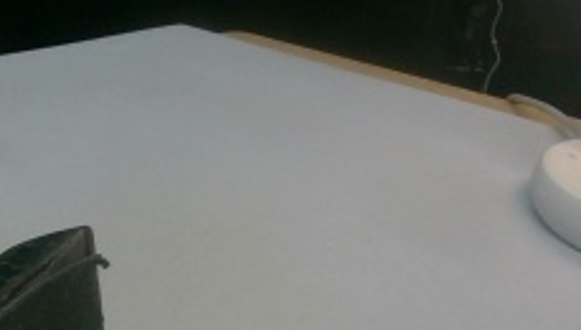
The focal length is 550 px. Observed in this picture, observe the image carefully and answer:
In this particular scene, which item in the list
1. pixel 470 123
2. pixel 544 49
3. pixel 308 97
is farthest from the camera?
pixel 544 49

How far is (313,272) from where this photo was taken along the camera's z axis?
0.261 meters

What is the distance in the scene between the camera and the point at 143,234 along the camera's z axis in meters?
0.288

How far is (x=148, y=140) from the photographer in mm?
396

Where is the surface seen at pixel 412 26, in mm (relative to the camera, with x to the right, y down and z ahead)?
(411, -460, 1888)

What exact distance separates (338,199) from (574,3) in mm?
1704

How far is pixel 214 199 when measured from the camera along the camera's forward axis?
324 mm

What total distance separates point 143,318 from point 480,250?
17.1cm

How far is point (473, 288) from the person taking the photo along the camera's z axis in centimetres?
25.3

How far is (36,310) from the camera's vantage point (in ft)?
0.215

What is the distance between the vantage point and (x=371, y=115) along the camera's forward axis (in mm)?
456

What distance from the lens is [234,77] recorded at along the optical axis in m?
0.538

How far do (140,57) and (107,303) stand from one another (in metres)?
0.401

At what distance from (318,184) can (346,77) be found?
0.756 ft

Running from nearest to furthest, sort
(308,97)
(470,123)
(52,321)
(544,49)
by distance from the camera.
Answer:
(52,321) < (470,123) < (308,97) < (544,49)

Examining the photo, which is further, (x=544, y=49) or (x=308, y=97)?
(x=544, y=49)

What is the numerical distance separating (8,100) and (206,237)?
272 millimetres

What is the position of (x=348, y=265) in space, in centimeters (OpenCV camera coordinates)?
(2.9, 5.0, 26.8)

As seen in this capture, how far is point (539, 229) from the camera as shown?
301mm

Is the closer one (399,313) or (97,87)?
(399,313)

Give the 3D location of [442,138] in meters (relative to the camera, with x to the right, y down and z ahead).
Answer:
(0.116, -0.020, 0.420)

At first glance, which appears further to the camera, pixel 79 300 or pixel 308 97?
pixel 308 97

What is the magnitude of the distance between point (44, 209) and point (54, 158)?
0.067m
